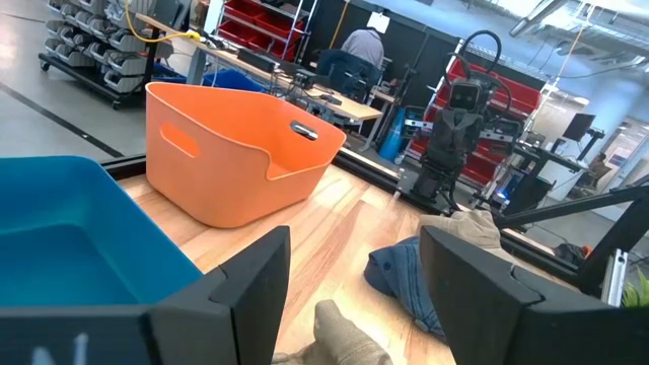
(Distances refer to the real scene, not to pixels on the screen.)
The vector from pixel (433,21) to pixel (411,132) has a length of 4.955 meters.
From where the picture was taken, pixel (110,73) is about 2.737 meters away.
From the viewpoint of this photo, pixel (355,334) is 0.251 meters away.
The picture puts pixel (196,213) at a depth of 0.387 meters.
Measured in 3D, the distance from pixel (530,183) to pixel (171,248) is 4.442 meters.
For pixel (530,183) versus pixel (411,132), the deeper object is pixel (530,183).
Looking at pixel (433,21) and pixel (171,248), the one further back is pixel (433,21).
